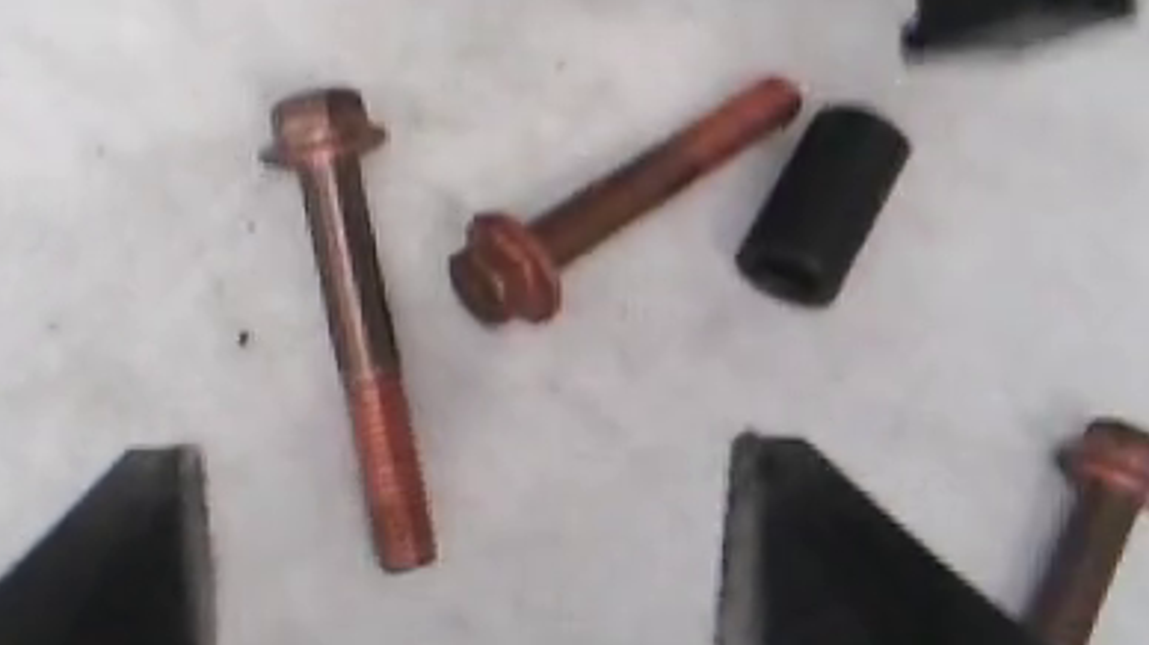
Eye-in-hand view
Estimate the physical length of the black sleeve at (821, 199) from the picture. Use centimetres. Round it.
3 centimeters, roughly.
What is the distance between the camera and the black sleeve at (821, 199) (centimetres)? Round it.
It's roughly 23 centimeters from the lens.
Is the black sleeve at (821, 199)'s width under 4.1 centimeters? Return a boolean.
True
